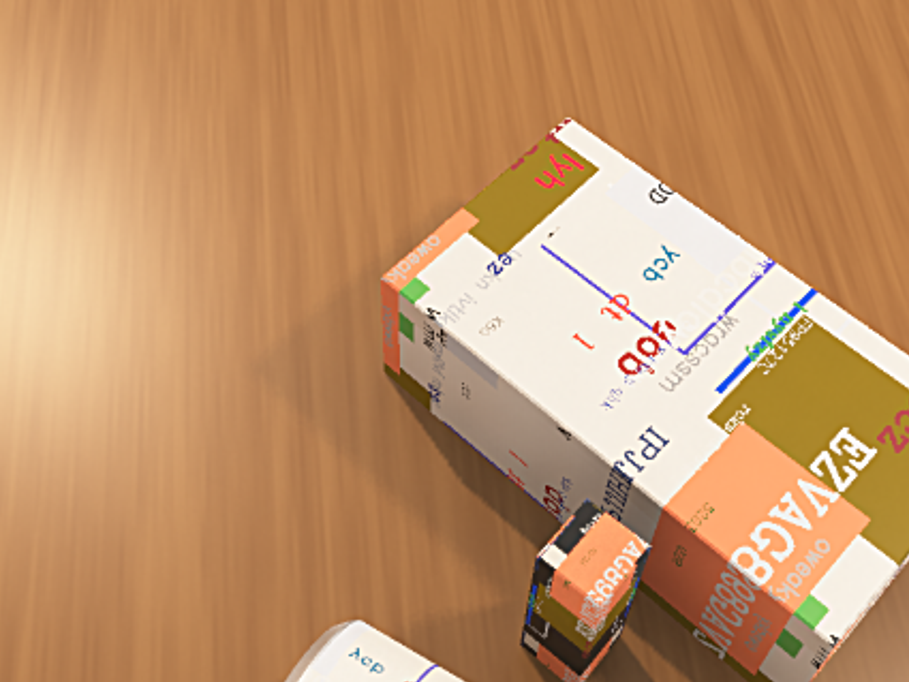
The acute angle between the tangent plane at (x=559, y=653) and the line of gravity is 0°.
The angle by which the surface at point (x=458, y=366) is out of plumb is 0°.
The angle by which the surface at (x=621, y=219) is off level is 0°.
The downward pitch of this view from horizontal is 59°.
